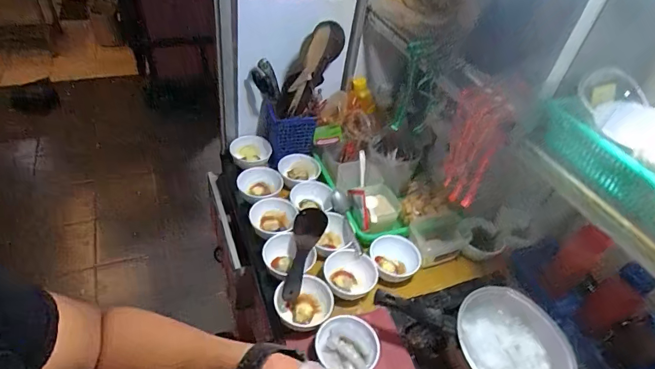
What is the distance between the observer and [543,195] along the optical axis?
776 millimetres

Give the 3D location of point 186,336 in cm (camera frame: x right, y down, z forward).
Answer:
(-13.3, 14.3, 37.5)

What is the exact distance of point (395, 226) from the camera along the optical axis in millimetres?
802

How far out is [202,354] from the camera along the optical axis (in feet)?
1.162

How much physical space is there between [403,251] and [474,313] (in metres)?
0.170

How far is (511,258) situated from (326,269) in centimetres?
36.1

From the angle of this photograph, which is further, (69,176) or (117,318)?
(69,176)

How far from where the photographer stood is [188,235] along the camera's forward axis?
110.7cm

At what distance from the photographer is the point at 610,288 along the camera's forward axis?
0.671 metres

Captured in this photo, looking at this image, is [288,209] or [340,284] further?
[288,209]

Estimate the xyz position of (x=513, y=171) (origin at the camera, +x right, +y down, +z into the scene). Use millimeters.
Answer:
(357, -26, 765)

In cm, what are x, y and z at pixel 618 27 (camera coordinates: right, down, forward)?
(32.3, -17.5, 44.1)

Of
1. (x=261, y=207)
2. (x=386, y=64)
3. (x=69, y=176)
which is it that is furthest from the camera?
(x=69, y=176)

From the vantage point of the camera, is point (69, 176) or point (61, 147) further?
point (69, 176)

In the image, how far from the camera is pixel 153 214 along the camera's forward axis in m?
1.118

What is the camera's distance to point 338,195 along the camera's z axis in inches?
30.87

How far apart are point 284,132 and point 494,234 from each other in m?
0.499

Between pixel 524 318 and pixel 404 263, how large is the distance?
22.0 centimetres

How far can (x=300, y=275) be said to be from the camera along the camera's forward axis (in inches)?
25.93

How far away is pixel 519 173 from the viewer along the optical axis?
2.513 feet

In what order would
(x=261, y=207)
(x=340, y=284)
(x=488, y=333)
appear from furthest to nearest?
(x=261, y=207), (x=340, y=284), (x=488, y=333)

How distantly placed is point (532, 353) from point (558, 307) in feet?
0.541

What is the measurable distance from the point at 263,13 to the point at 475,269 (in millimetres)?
673
